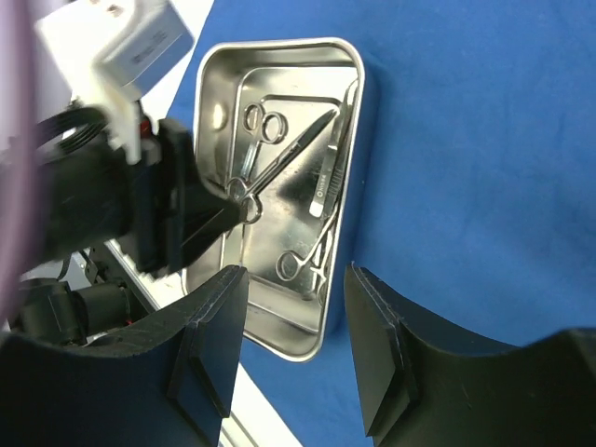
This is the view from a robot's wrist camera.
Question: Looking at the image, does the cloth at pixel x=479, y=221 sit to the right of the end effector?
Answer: yep

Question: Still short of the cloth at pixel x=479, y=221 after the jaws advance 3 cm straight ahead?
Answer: yep

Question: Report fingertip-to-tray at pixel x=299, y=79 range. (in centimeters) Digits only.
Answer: 21.0

